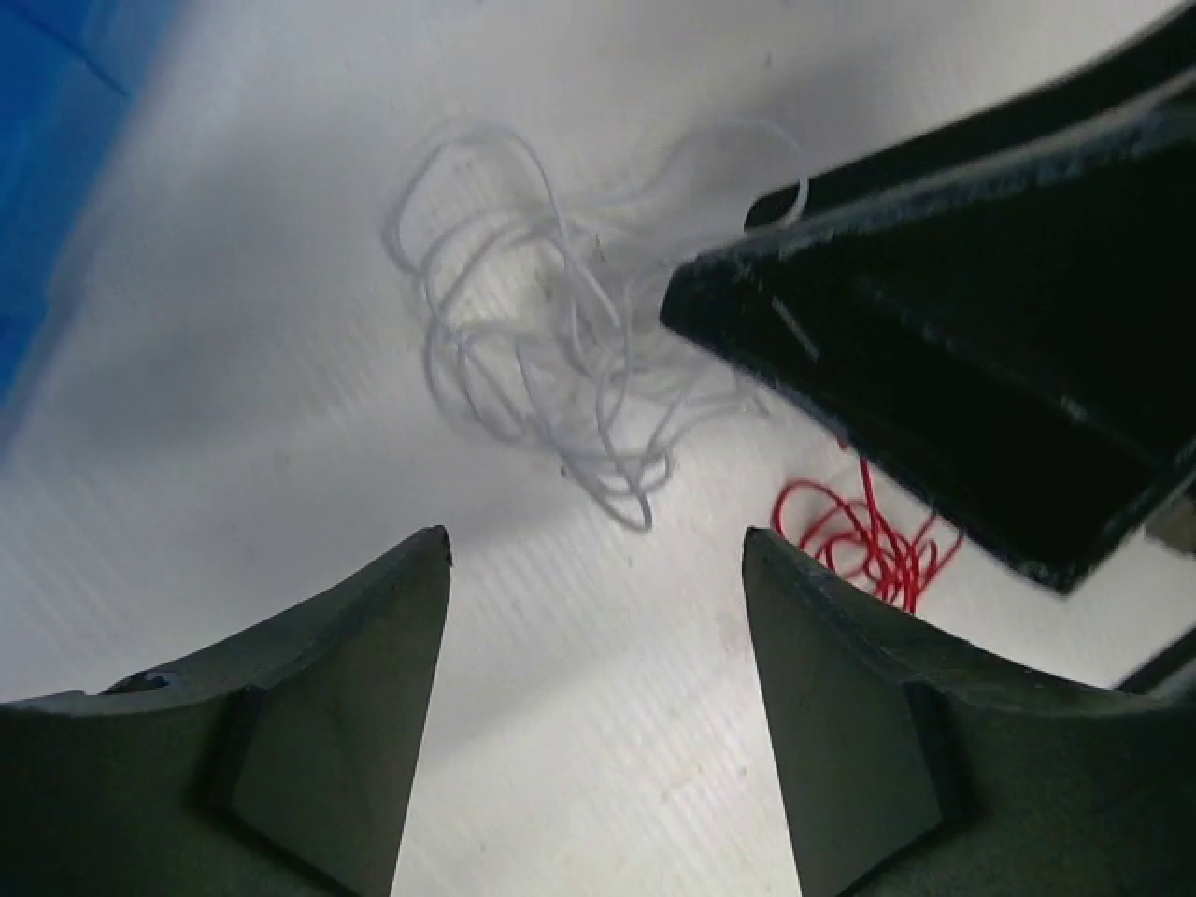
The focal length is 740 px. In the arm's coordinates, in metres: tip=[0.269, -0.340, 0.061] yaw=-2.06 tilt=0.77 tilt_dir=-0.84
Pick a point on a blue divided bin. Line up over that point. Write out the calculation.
Blue divided bin: at (77, 55)
Where the gripper would land: (536, 493)
Error right in the picture ≈ -0.082 m
Error up in the picture ≈ 0.083 m
Picture right, in the arm's axes = (cos(yaw), sin(yaw)) = (cos(-2.06), sin(-2.06)) = (-0.470, -0.883)
Picture up, in the arm's axes = (-sin(yaw), cos(yaw)) = (0.883, -0.470)
Move = error right * picture right + error up * picture up = -0.082 * (-0.470, -0.883) + 0.083 * (0.883, -0.470) = (0.112, 0.033) m
New position = tip + move = (0.269, -0.340) + (0.112, 0.033) = (0.381, -0.307) m
Distance to move = sqrt(0.112^2 + 0.033^2) = 0.117 m
Lined up already (within 0.02 m)? 0.117 >= 0.02, so no
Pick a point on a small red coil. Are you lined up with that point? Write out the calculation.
Small red coil: at (894, 569)
Where the gripper would land: (536, 493)
Error right in the picture ≈ 0.119 m
Error up in the picture ≈ -0.033 m
Picture right, in the arm's axes = (cos(yaw), sin(yaw)) = (cos(-2.06), sin(-2.06)) = (-0.470, -0.883)
Picture up, in the arm's axes = (-sin(yaw), cos(yaw)) = (0.883, -0.470)
Move = error right * picture right + error up * picture up = 0.119 * (-0.470, -0.883) + (-0.033) * (0.883, -0.470) = (-0.085, -0.090) m
New position = tip + move = (0.269, -0.340) + (-0.085, -0.090) = (0.184, -0.430) m
Distance to move = sqrt((-0.085)^2 + (-0.090)^2) = 0.124 m
Lined up (within 0.02 m)? 0.124 >= 0.02, so no
